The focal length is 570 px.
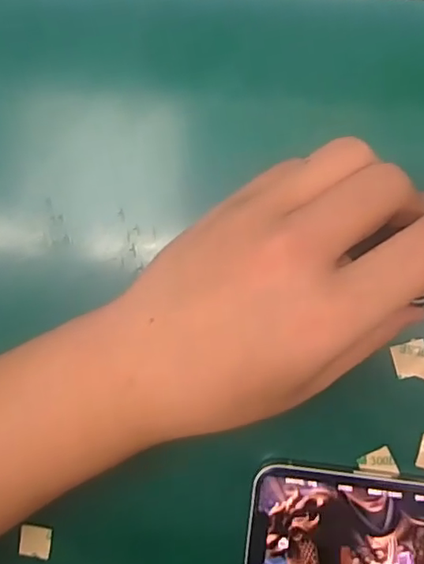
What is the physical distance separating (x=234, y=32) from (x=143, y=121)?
0.713 feet

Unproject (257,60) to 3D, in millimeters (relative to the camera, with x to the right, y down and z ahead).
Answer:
(81, -391, 1015)

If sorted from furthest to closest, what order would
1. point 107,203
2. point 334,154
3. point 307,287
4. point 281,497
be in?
1. point 107,203
2. point 281,497
3. point 334,154
4. point 307,287

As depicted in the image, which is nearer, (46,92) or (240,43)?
(46,92)

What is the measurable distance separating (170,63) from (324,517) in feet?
2.865

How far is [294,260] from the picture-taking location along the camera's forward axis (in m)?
0.177

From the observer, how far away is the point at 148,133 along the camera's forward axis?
1005 mm

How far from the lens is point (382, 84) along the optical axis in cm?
102.9

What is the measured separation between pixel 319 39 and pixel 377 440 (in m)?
0.909

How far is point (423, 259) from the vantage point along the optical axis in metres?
0.176

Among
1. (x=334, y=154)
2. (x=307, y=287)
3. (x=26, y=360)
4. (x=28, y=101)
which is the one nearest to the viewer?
(x=307, y=287)

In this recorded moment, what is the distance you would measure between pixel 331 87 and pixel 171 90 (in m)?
0.291

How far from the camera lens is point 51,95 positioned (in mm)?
893

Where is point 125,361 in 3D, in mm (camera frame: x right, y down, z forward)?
(-31, 29, 206)

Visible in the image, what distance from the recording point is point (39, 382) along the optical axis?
217 mm

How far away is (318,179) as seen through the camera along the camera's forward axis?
20.0 cm

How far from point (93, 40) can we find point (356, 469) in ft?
2.739

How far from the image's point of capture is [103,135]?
961 millimetres

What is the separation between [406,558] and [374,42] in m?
0.951

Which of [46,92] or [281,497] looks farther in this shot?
[46,92]

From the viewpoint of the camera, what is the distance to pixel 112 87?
37.27 inches

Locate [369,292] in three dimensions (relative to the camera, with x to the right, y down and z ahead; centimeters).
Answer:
(5.0, 0.3, 17.6)

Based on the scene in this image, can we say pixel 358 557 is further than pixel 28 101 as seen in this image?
No
